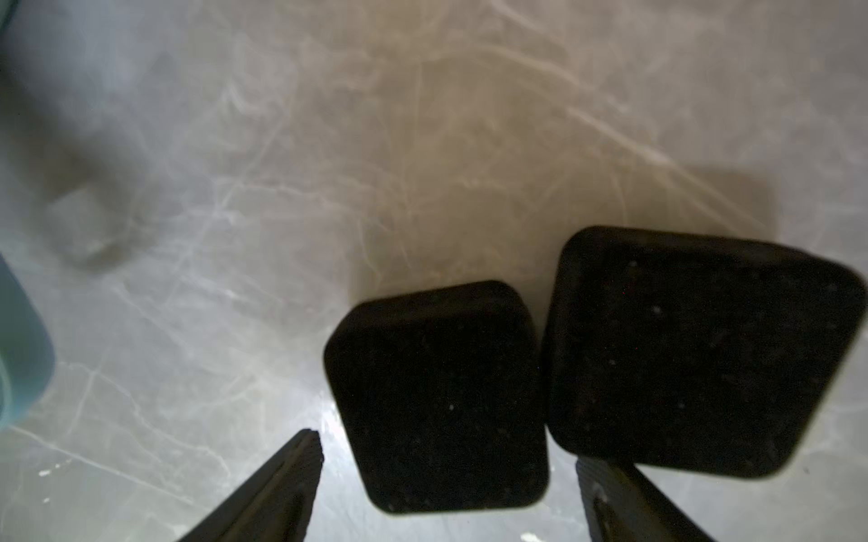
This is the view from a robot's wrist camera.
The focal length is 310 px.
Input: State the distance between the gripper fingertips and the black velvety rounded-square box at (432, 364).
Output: 3.7 cm
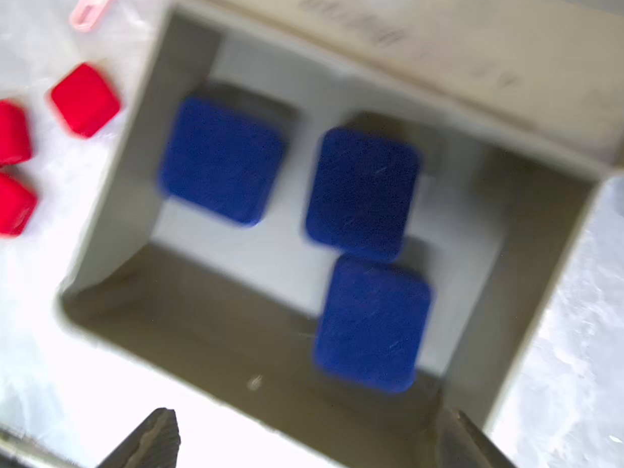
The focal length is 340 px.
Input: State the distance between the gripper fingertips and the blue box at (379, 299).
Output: 9.0 cm
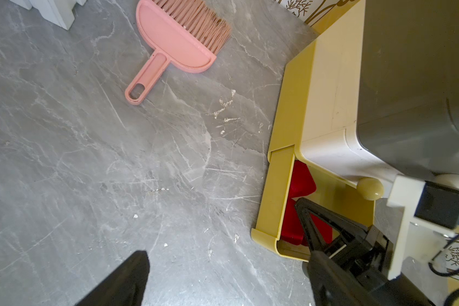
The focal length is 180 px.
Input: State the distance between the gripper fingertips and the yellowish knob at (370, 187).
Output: 23.2 cm
